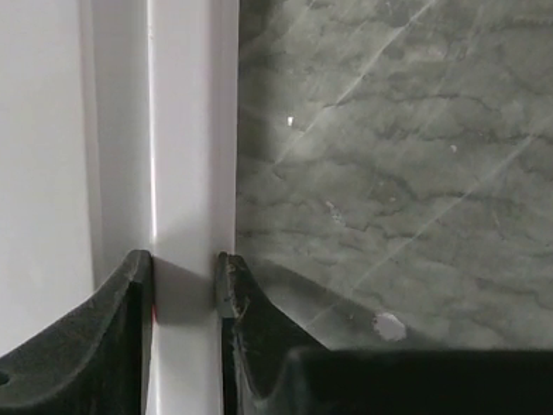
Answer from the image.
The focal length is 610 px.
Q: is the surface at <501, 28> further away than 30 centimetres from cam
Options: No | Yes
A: No
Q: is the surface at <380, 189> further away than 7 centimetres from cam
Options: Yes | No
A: Yes
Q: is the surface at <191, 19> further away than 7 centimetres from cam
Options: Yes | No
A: Yes
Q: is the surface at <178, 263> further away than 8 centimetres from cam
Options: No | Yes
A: Yes
